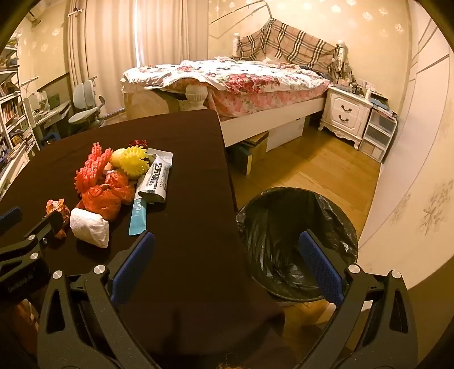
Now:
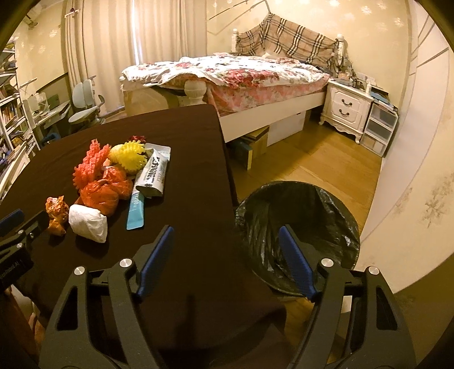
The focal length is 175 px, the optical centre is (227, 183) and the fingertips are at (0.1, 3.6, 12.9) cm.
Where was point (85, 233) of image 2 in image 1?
[87, 238]
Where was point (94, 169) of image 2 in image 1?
[96, 173]
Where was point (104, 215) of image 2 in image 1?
[106, 220]
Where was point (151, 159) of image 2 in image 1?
[154, 164]
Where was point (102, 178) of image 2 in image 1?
[104, 183]
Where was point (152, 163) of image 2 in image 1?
[155, 169]
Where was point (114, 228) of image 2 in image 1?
[116, 233]
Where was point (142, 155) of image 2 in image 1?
[144, 160]
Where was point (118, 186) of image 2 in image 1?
[120, 191]
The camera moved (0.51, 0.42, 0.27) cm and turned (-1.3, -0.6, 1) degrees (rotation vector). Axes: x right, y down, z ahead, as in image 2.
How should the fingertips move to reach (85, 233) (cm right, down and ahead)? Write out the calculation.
Same point in image 1: (87, 238)
Lens distortion: too large to triangulate
Depth ≈ 13.8 cm
Right of the camera ≈ -15.5 cm
Down from the camera ≈ 5.5 cm
Offset = (right, down, depth) − fingertips = (-15.5, 5.5, 13.8) − (0.1, 3.6, 12.9) = (-15.6, 1.9, 0.9) cm
Between the fingers? no
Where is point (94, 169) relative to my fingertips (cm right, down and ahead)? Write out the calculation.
Same point in image 1: (96, 173)
Lens distortion: too large to triangulate
Depth ≈ 18.2 cm
Right of the camera ≈ -17.6 cm
Down from the camera ≈ -1.9 cm
Offset = (right, down, depth) − fingertips = (-17.6, -1.9, 18.2) − (0.1, 3.6, 12.9) = (-17.7, -5.5, 5.3) cm
Between the fingers? no
